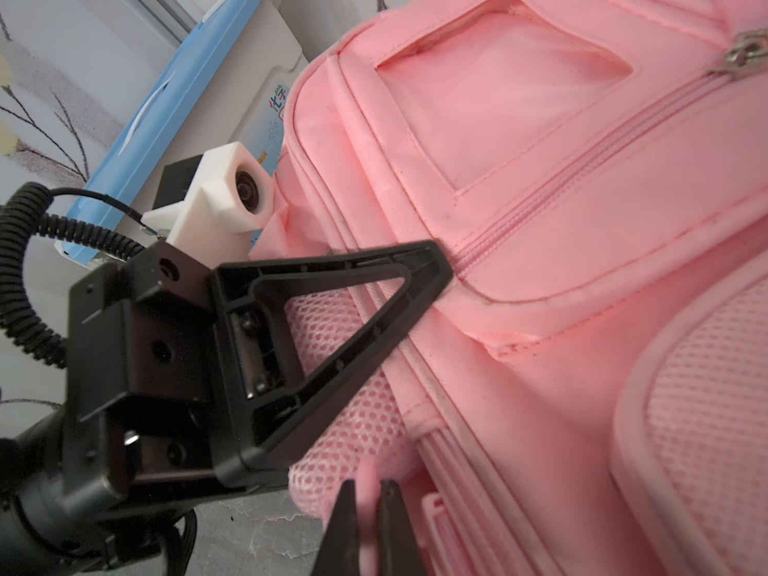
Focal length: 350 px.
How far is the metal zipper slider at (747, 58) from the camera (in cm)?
11.1
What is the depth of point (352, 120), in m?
0.163
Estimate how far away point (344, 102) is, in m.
0.169
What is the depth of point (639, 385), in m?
0.086
